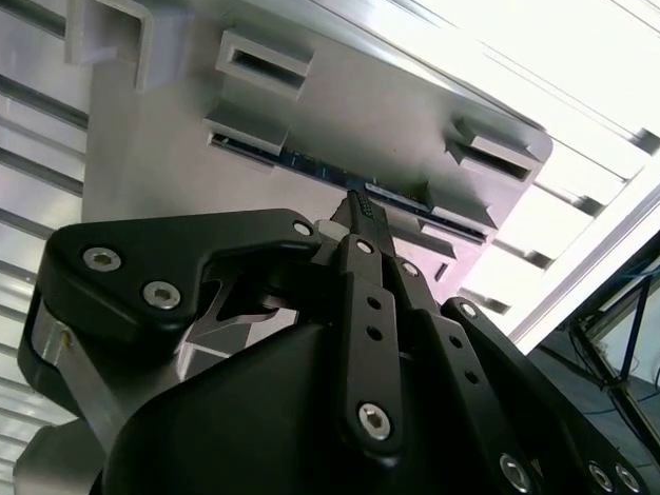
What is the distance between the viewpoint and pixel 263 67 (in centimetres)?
16.8

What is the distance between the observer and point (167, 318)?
72 mm

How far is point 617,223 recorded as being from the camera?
22.8cm

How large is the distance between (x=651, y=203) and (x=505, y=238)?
76 mm

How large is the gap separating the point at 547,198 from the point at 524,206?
1.2cm

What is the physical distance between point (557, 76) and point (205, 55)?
6.30 inches

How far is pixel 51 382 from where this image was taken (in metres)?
0.08

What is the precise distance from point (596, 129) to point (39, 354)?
0.775 ft

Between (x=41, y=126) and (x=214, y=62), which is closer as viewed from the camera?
(x=214, y=62)

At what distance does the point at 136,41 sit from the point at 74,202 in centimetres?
10.6

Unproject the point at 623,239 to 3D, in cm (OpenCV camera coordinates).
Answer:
(16.5, -0.4, 23.3)

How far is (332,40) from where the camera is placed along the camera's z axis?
181 millimetres

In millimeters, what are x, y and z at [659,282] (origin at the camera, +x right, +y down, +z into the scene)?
(866, 93, 1088)

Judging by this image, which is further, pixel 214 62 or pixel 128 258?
pixel 214 62

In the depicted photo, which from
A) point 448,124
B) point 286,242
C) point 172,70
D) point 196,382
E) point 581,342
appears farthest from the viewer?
point 581,342

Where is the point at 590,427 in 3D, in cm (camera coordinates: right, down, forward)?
(5.8, 4.0, 9.3)

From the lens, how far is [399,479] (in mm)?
65

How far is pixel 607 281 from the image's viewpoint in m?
1.09

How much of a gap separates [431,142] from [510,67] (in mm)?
47

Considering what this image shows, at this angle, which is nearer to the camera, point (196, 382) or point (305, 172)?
point (196, 382)

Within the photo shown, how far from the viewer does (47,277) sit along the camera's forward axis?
0.07 m

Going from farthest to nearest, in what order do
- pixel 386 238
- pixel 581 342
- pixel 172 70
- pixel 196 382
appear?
pixel 581 342 > pixel 172 70 > pixel 386 238 > pixel 196 382

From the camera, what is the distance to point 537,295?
25.7cm
